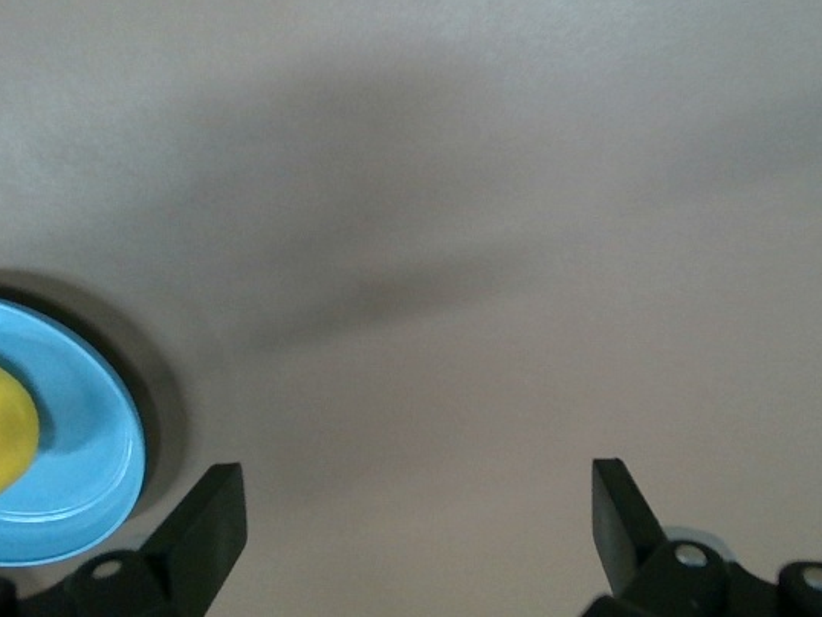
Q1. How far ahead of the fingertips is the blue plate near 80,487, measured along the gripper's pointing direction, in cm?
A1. 22.0

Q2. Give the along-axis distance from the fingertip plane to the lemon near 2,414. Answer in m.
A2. 0.173

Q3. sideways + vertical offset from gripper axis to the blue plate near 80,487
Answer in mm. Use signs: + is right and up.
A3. [-242, -125]

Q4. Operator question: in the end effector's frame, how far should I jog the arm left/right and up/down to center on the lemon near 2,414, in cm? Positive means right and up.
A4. [-25.2, -5.4]

